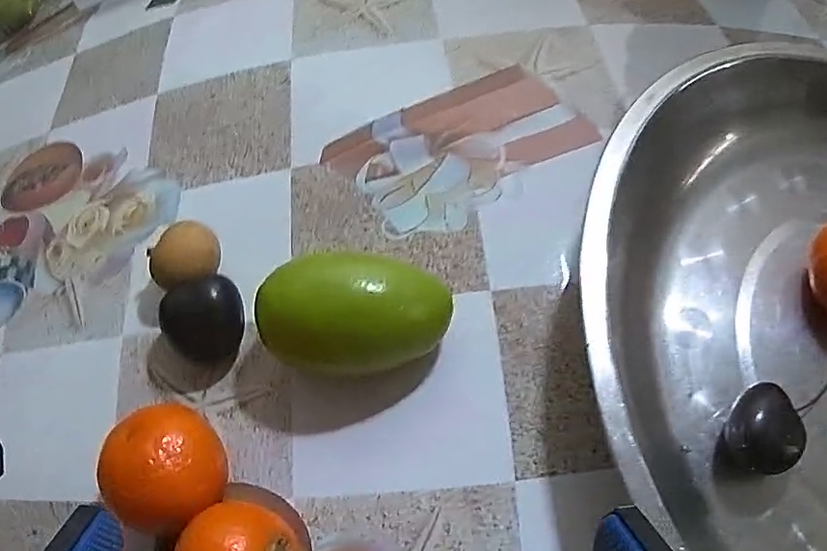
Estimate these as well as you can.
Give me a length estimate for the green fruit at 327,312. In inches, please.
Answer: About 2.2 inches.
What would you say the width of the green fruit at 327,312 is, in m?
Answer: About 0.035 metres.
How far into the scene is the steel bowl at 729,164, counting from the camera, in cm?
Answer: About 18.2 centimetres.
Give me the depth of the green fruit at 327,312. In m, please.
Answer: About 0.164 metres.
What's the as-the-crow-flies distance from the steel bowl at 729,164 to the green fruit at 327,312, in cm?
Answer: About 16.0 centimetres.
